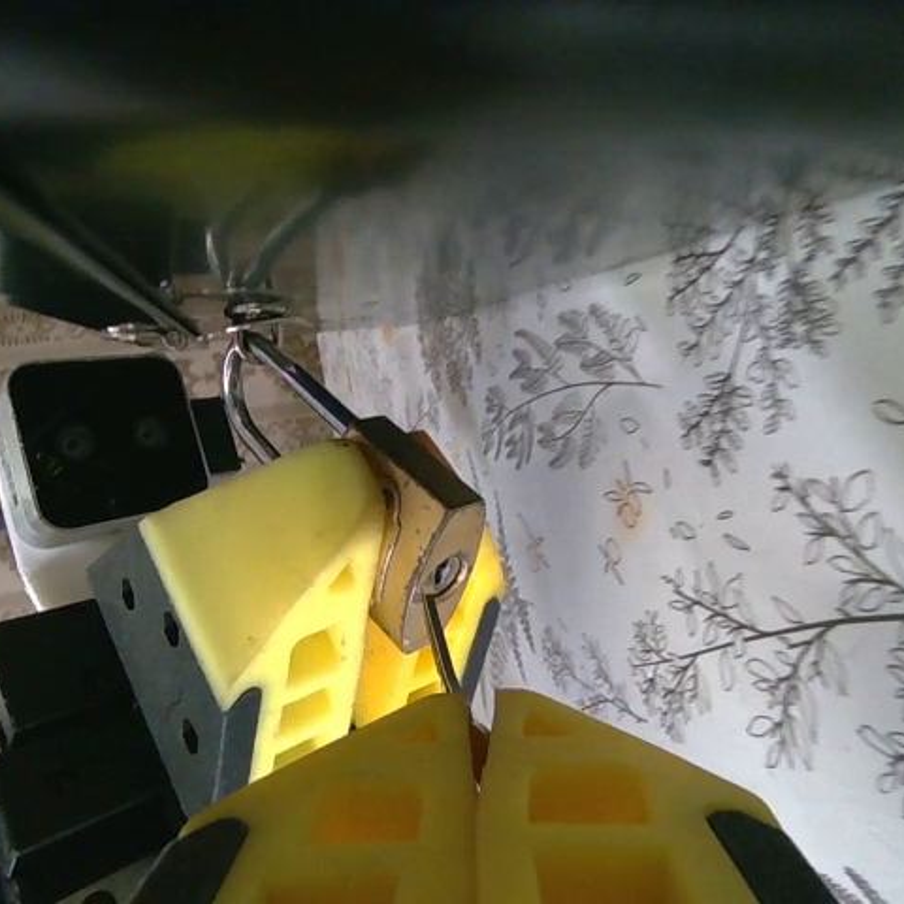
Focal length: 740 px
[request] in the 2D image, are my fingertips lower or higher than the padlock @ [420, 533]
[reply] In the 2D image, the fingertips appear lower than the padlock @ [420, 533].
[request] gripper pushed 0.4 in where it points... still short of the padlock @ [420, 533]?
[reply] Yes.
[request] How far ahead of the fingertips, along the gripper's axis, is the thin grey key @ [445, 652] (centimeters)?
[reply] Looks like 2.7 cm.
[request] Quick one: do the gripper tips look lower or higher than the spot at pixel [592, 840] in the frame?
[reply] In the frame, the gripper tips appear higher than the spot at pixel [592, 840].
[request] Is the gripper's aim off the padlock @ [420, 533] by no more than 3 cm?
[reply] Yes.
